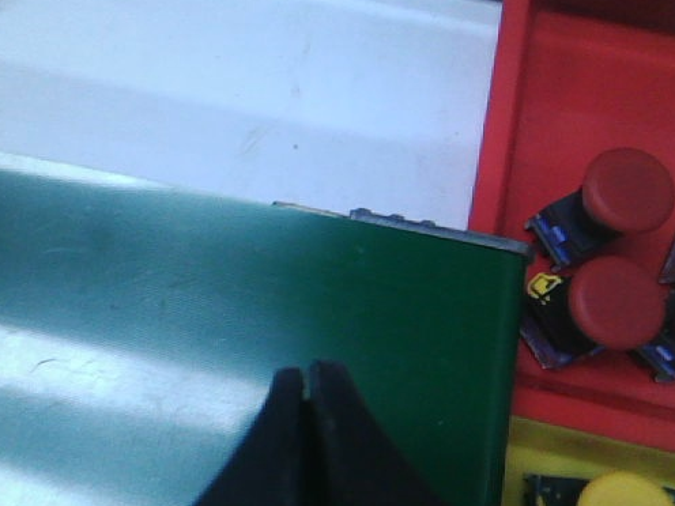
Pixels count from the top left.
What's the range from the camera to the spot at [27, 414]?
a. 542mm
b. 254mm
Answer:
b
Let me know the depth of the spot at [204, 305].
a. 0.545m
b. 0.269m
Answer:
b
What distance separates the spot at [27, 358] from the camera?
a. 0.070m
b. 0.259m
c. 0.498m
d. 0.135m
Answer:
b
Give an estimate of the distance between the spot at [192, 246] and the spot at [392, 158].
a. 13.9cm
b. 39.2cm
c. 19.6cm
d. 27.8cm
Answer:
a
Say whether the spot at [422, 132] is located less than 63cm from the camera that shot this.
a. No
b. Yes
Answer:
b
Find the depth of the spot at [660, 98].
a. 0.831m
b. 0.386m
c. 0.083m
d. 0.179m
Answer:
b
